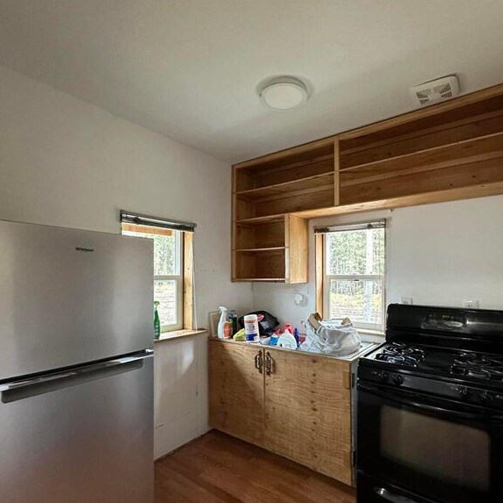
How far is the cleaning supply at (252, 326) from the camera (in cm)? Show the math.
Edges: (250, 314), (252, 342)
Actual size ≈ 24.4 cm
Apparent size = √((252 − 250)² + (342 − 314)²) = 28 px
Focal length ≈ 310 px
Distance = focal length × actual size / apparent size = 310 × 24.4 / 28 = 270.1 cm
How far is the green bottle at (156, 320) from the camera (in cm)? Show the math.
Edges: (155, 300), (157, 339)
Actual size ≈ 29.9 cm
Apparent size = √((157 − 155)² + (339 − 300)²) = 39 px
Distance = focal length × actual size / apparent size = 310 × 29.9 / 39 = 237.7 cm
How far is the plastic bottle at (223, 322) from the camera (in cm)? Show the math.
Edges: (224, 306), (223, 339)
Actual size ≈ 29.2 cm
Apparent size = √((224 − 223)² + (339 − 306)²) = 33 px
Distance = focal length × actual size / apparent size = 310 × 29.2 / 33 = 274.3 cm
